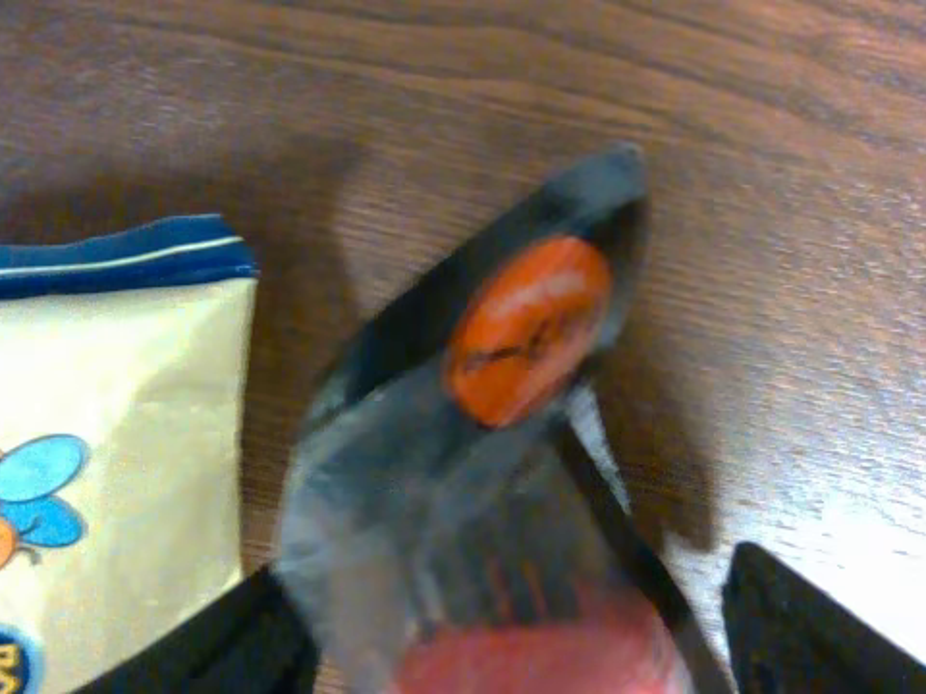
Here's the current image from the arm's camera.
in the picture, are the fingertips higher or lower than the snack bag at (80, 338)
In the picture, the fingertips appear lower than the snack bag at (80, 338).
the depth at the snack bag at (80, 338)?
I'd estimate 8.1 cm.
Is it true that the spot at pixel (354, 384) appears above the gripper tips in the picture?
Yes.
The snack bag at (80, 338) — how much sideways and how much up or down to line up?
Adjust 5.8 cm to the left and 3.8 cm up.
